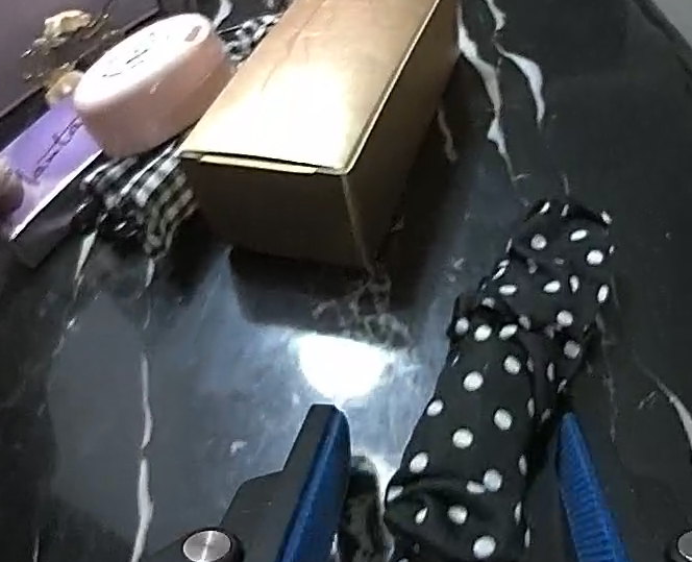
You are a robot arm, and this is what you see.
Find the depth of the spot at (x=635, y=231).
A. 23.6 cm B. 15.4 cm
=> B.
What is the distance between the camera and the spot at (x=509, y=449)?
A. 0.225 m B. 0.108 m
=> B.
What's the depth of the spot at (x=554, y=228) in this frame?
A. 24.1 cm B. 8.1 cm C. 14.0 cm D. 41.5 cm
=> C.
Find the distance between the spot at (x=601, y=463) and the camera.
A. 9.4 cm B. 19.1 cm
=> A.
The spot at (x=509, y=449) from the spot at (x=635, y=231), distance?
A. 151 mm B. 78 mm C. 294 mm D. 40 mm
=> B.
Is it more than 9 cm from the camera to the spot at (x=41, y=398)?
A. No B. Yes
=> B.
